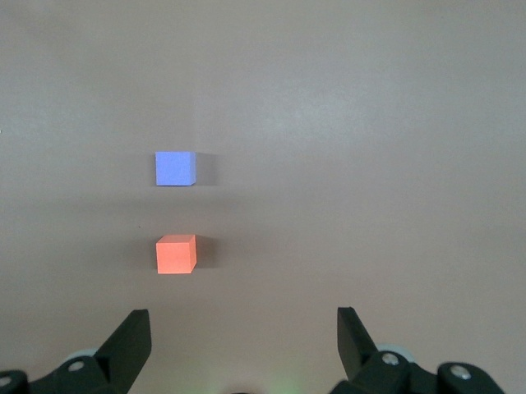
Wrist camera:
Query: Can the hand, opened 12 centimeters, get around the blue block at column 174, row 166?
Result: yes
Query: Give the depth of the orange block at column 176, row 249 relative to the camera.
Result: 58.8 centimeters from the camera.
